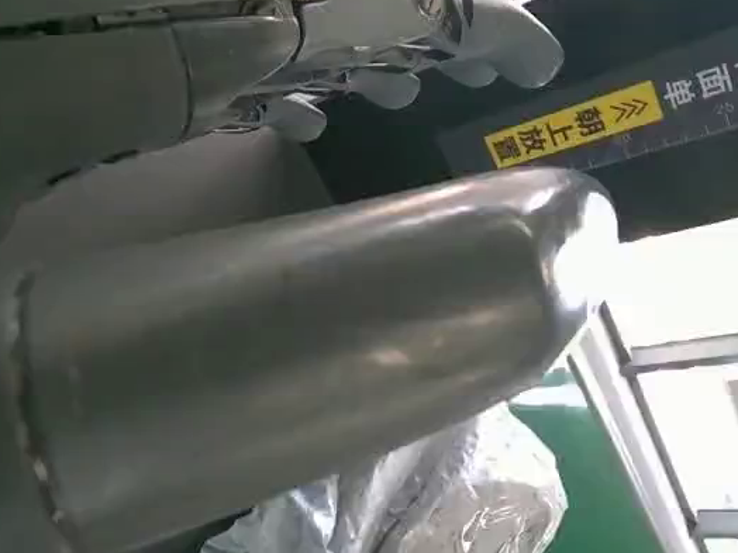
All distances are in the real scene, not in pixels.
(1) Can you measure the spot at pixel <621, 18> to the spot at pixel <404, 121>? Round it. Write numbers in words.
Solution: eleven centimetres
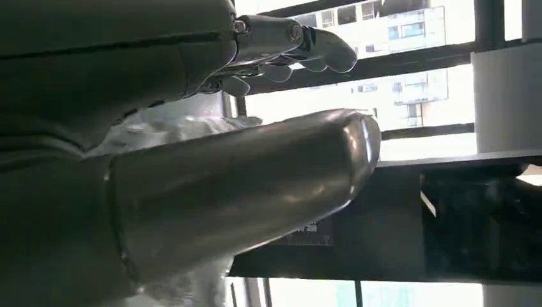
(2) Can you measure the spot at pixel <363, 271> to the spot at pixel <382, 168>? Round it. Write numbers in words.
Solution: eleven centimetres
